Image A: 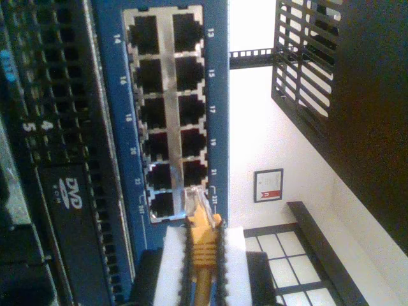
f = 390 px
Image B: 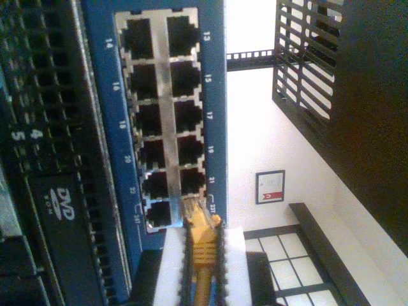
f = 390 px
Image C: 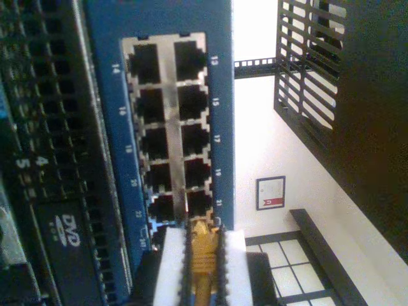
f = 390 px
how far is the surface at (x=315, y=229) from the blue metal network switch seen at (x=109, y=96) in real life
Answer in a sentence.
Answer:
The blue metal network switch seen at (x=109, y=96) and the surface at (x=315, y=229) sit about 4.72 meters from each other.
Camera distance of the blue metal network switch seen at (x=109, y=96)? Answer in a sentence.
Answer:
The camera is separated from the blue metal network switch seen at (x=109, y=96) by 0.12 meters.
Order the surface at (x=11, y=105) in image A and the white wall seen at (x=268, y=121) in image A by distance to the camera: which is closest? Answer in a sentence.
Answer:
Between the surface at (x=11, y=105) in image A and the white wall seen at (x=268, y=121) in image A, the one closer to the camera is the surface at (x=11, y=105) in image A.
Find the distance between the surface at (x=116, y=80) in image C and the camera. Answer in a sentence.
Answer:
The surface at (x=116, y=80) in image C appears at a camera distance of 0.12 meters.
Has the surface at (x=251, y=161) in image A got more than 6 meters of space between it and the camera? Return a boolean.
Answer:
False
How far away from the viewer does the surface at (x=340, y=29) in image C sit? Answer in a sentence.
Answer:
The surface at (x=340, y=29) in image C lies at roughly 0.38 meters from the camera.
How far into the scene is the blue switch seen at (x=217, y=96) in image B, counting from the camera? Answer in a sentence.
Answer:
The camera is separated from the blue switch seen at (x=217, y=96) in image B by 0.13 meters.
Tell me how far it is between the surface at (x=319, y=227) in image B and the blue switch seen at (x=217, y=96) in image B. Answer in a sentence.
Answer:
As the crow flies, the surface at (x=319, y=227) in image B to the blue switch seen at (x=217, y=96) in image B is 4.59 meters.
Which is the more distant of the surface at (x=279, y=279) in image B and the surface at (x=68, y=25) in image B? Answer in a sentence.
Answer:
Of the surface at (x=279, y=279) in image B and the surface at (x=68, y=25) in image B, the more distant from the viewpoint is the surface at (x=279, y=279) in image B.
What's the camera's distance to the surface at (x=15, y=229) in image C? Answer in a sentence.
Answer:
From the lens, the surface at (x=15, y=229) in image C is about 0.12 meters away.
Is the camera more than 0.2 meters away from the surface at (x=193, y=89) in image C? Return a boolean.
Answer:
False
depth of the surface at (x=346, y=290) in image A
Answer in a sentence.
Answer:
The distance from the camera to the surface at (x=346, y=290) in image A is 3.52 meters.
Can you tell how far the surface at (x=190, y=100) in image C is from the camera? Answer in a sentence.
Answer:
From where the picture was taken, the surface at (x=190, y=100) in image C is about 0.13 meters away.
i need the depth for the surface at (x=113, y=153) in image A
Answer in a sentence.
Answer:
The estimated depth of the surface at (x=113, y=153) in image A from the camera is 0.14 meters.
